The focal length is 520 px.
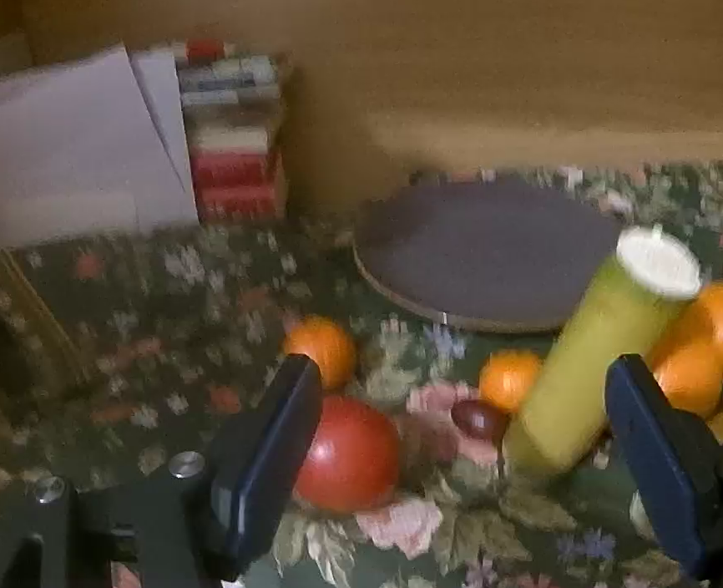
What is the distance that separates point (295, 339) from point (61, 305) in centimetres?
17.9

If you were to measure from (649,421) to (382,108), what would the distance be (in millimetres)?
419

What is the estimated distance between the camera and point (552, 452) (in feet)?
0.646

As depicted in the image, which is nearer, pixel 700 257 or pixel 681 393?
pixel 681 393

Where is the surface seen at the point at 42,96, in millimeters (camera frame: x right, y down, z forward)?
(-229, -123, 286)

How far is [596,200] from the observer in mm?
444

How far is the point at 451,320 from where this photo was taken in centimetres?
27.4

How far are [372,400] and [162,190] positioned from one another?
0.221 meters

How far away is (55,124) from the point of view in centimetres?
29.8

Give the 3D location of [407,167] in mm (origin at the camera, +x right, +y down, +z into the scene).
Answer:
(43, -122, 484)

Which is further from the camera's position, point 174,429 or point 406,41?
point 406,41

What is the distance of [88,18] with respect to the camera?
1.248 feet

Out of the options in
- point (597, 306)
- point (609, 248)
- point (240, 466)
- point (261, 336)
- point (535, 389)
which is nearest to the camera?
point (240, 466)

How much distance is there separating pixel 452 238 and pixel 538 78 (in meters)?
0.201

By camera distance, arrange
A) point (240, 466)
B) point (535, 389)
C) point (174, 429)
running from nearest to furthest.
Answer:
point (240, 466) → point (535, 389) → point (174, 429)

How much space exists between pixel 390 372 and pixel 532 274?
0.127 meters

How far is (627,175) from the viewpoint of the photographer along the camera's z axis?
459mm

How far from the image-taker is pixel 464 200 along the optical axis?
40.5 centimetres

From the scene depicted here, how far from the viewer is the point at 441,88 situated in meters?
0.441

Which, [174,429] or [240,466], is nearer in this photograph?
[240,466]

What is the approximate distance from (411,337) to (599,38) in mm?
353

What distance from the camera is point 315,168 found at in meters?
0.481

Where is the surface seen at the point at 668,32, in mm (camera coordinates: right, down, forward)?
(303, -264, 401)
